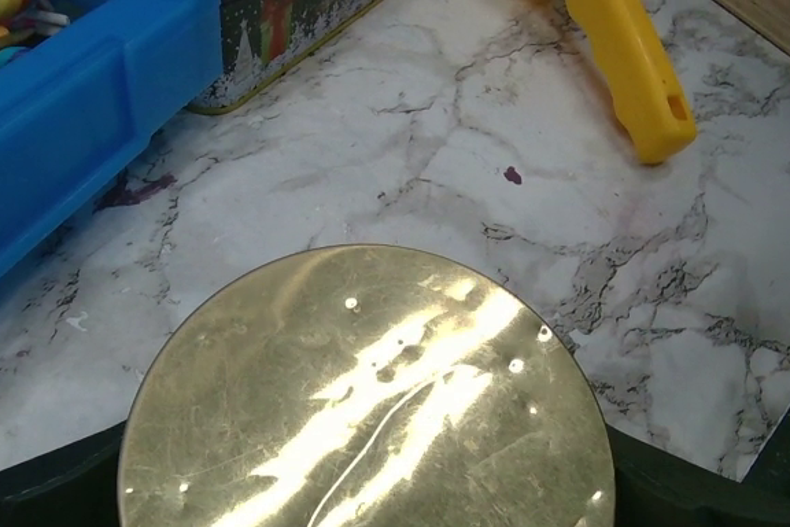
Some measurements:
Q: Looking at this frame, how far are the fingertips from the round gold lid?
A: Around 2.6 in.
Q: L/R offset to the blue bin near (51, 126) from the tips?
A: Left: 3.0 in.
Q: depth from camera for the blue bin
A: Around 5.1 in.
